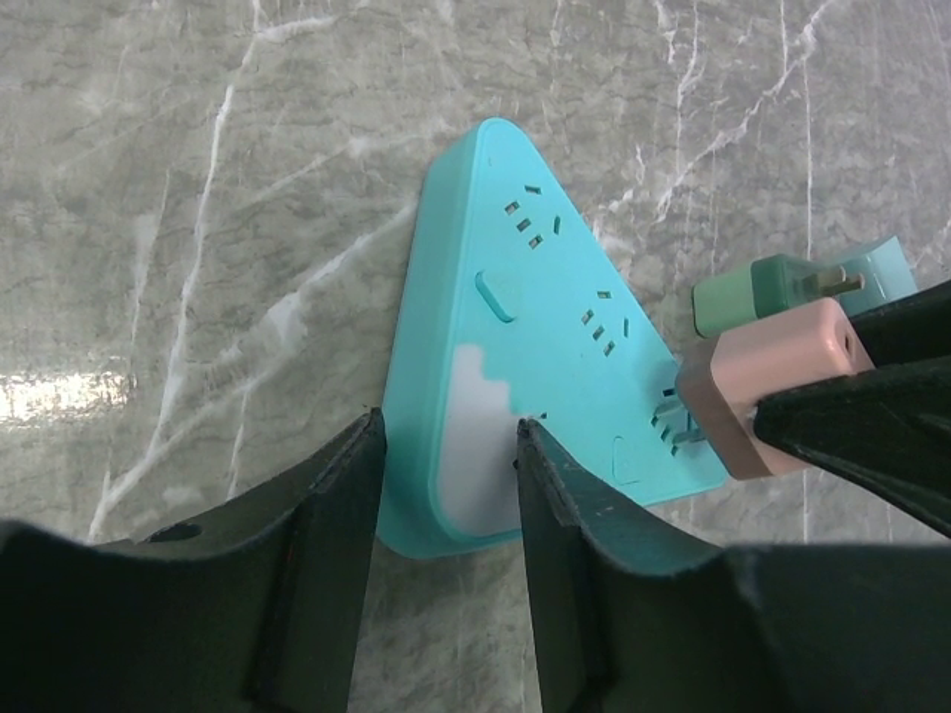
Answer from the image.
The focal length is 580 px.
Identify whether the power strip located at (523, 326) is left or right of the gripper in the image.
Right
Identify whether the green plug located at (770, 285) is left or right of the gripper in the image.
Right
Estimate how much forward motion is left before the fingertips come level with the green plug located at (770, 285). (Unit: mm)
~89 mm
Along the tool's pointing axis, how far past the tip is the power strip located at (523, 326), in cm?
~3.2 cm
